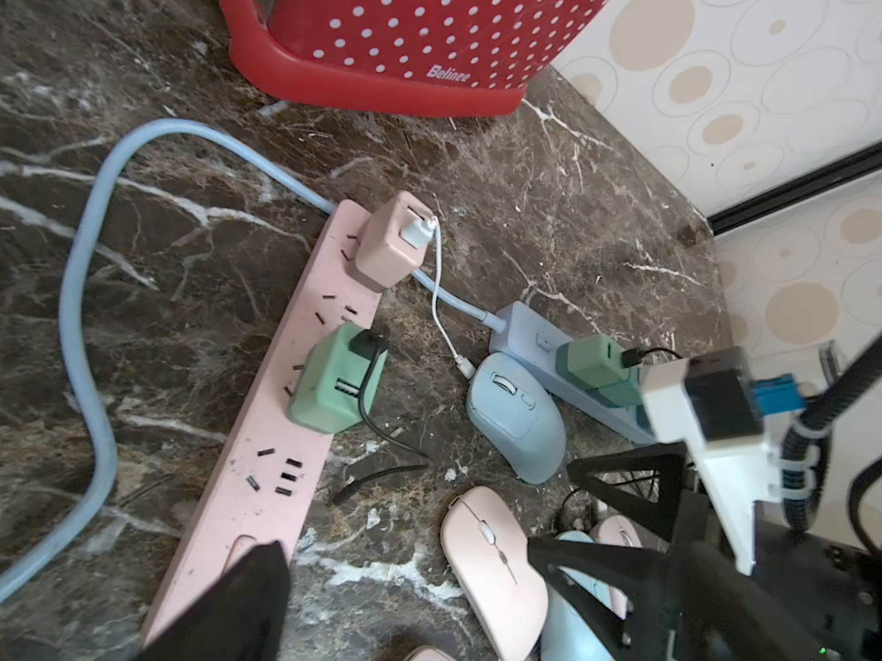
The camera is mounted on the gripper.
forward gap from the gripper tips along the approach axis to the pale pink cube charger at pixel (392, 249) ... 0.160 m.
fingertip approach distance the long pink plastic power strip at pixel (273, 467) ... 0.092 m.
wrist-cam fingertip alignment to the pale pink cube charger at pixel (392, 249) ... Left 0.046 m, then up 0.018 m.
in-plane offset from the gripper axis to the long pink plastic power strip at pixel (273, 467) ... Left 0.097 m, then down 0.061 m.
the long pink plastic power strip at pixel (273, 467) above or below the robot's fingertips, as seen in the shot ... Above.
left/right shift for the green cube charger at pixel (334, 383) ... Left 0.062 m.
